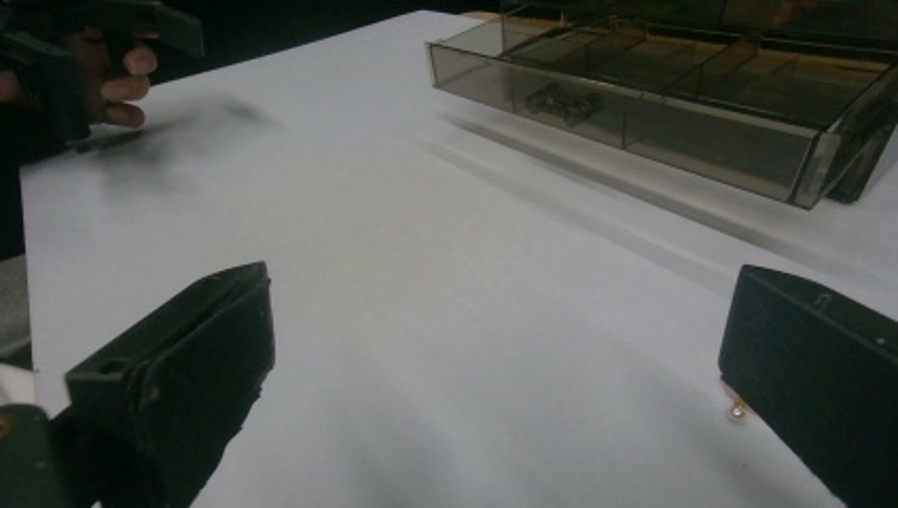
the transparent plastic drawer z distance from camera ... 159 mm
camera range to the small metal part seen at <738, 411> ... 145 mm
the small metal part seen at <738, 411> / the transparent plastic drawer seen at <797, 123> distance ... 101 mm
